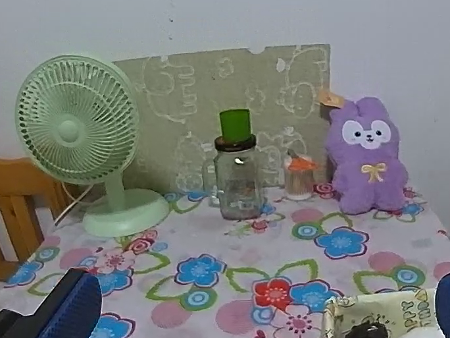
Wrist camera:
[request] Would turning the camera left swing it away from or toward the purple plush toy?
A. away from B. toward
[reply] A
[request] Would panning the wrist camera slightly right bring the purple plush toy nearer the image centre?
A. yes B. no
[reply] A
